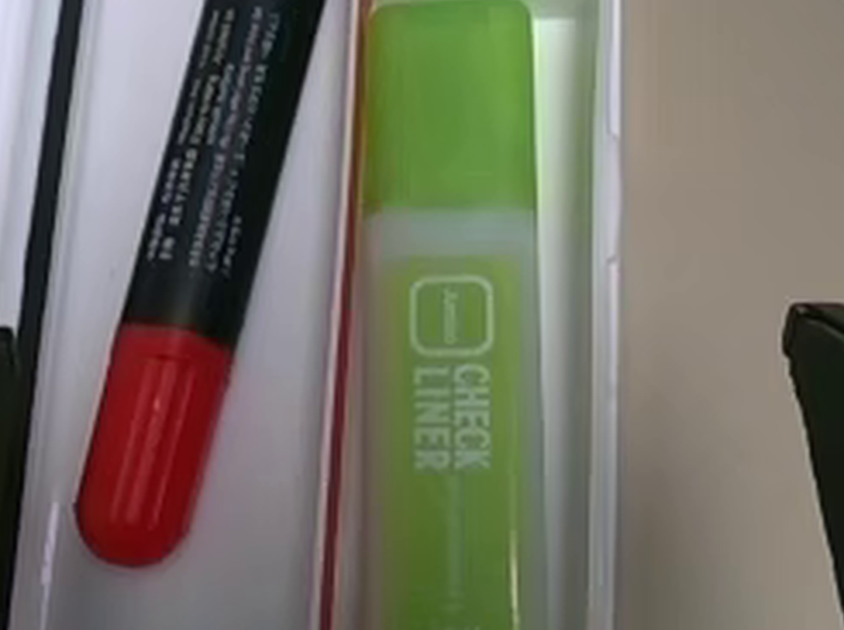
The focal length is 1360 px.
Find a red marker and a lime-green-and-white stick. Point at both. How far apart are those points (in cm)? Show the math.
Red marker: at (222, 177), depth ~ 20.0 cm
Lime-green-and-white stick: at (453, 380), depth ~ 19.0 cm
Difference across the image ~ 4.4 cm
Depth difference = 20.0 - 19.0 = 1.0 cm
Distance = sqrt(difference across the image**2 + depth difference**2) = sqrt(4.4**2 + 1.0**2) = 4.5 cm
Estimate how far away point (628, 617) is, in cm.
18.7
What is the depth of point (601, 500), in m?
0.19
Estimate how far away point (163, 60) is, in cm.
21.8
